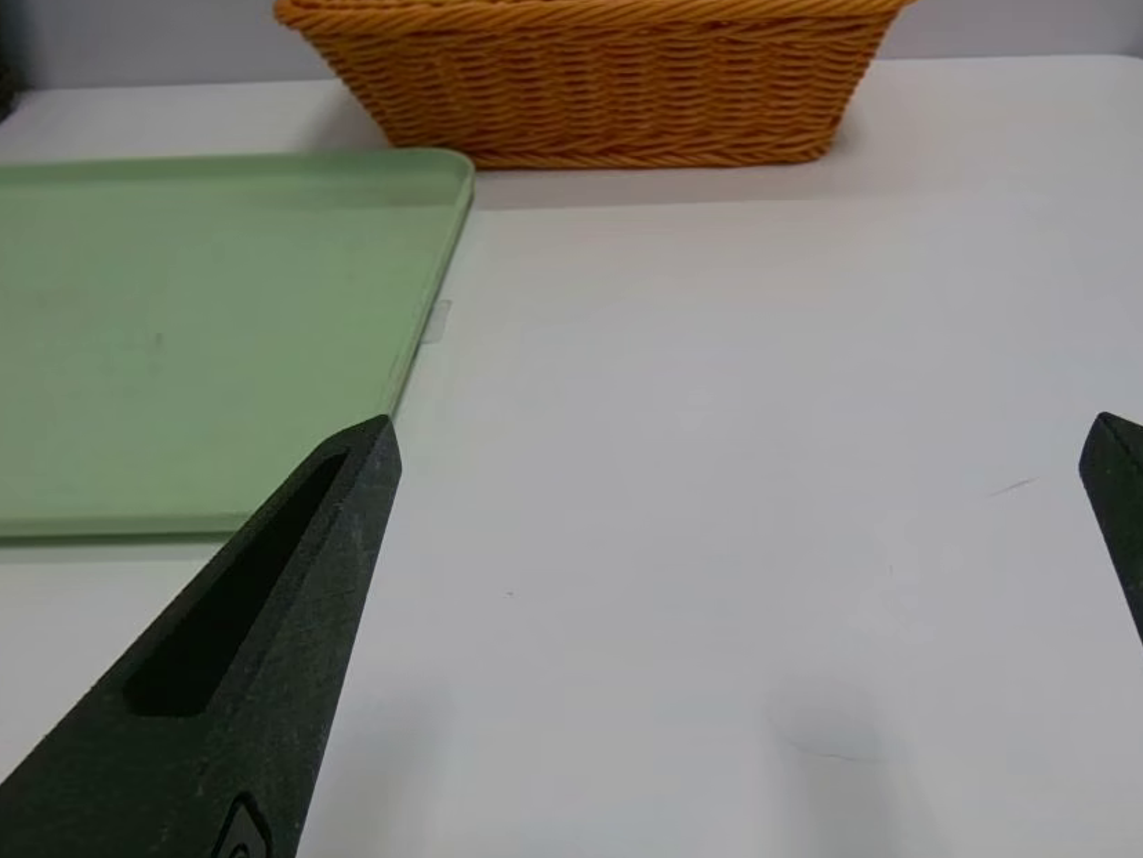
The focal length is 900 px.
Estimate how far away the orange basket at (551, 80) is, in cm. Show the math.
Real size ≈ 24.0 cm
Edges: (337, 73), (862, 73)
Apparent size = 862 - 337 = 525 px
Distance from the camera = focal length * real size / apparent size = 900 * 24.0 / 525 = 41.1 cm
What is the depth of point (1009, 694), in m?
0.22
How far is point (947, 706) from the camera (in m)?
0.21
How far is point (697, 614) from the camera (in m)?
0.24
